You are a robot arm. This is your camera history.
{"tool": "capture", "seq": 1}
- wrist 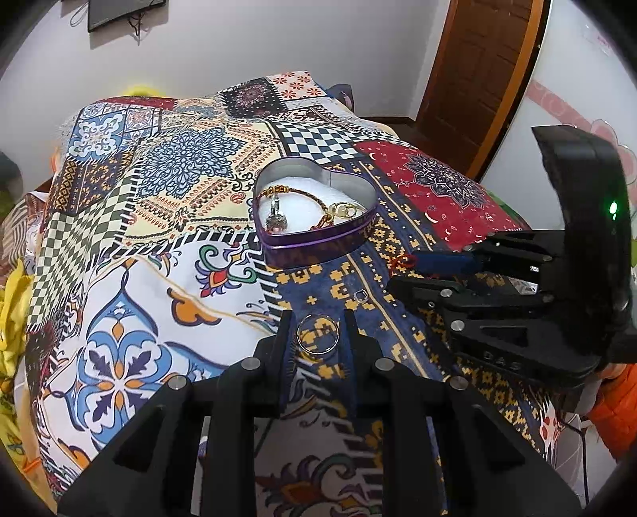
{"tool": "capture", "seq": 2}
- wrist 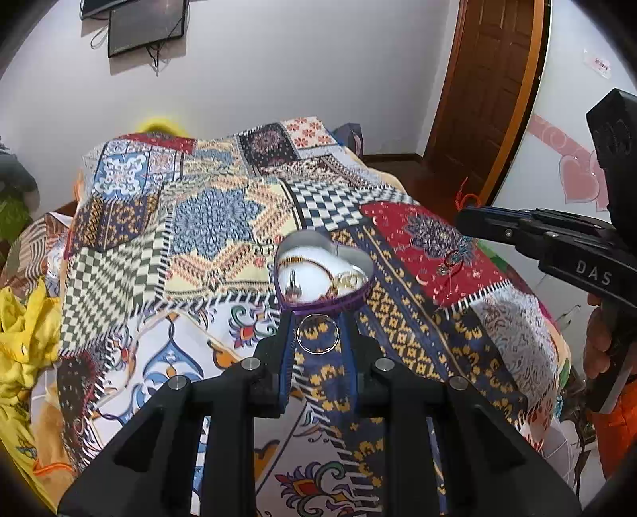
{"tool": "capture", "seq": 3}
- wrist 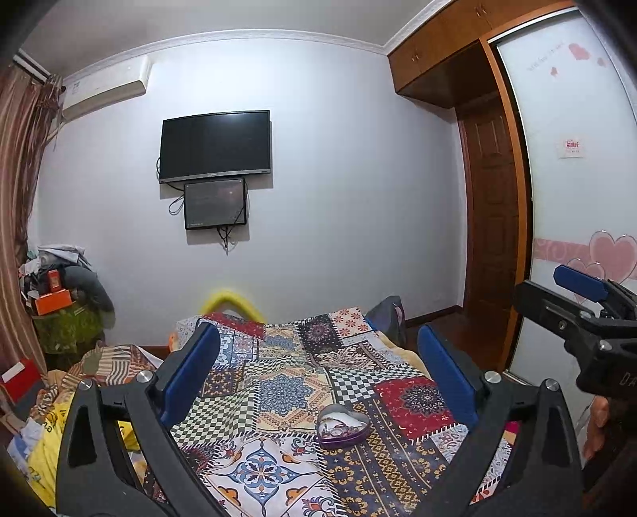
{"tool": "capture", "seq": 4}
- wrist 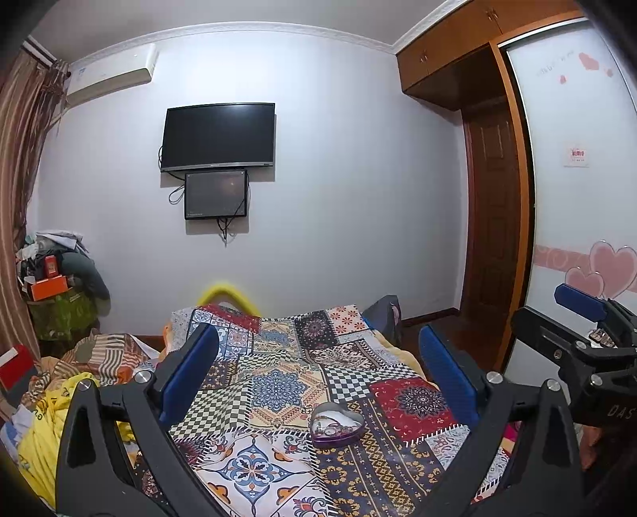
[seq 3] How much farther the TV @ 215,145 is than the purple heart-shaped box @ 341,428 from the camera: 94.6 centimeters.
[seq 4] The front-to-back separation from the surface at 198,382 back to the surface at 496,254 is 156.0 centimeters.
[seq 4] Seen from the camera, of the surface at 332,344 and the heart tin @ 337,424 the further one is the surface at 332,344.
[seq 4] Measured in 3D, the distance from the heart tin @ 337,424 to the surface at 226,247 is 132.6 centimeters.
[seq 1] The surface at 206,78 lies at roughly 92.1 centimeters from the camera.
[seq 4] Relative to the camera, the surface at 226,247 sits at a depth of 148.1 centimeters.
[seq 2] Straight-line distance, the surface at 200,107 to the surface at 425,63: 166.6 centimeters.
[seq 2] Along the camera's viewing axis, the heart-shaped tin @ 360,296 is 22.3 centimeters out.
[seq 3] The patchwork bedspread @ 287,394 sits 48.0 centimeters from the camera.
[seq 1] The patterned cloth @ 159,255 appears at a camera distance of 15.2 centimeters.
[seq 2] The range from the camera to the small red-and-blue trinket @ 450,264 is 27.9 centimeters.
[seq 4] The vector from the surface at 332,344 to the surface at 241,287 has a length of 91.3 centimeters.
